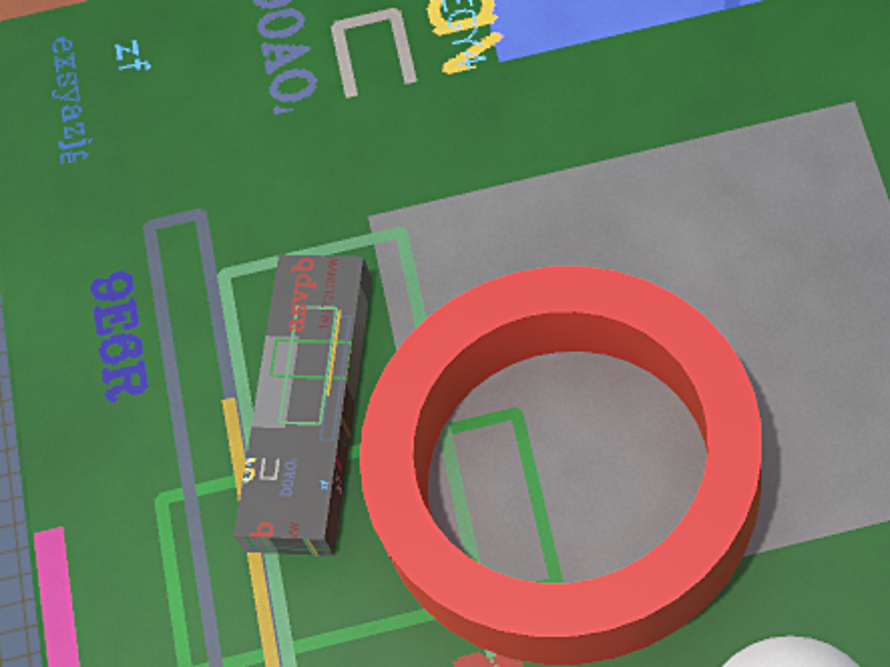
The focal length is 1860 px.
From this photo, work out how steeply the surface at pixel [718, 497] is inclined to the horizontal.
0 degrees

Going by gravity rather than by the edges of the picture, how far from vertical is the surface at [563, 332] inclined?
0 degrees

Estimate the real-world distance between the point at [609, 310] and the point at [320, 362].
8cm

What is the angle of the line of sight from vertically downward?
28 degrees

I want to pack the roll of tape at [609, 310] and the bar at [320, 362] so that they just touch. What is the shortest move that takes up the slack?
1cm

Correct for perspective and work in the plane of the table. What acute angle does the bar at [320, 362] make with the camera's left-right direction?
84 degrees

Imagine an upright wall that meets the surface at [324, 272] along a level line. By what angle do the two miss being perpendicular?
0 degrees

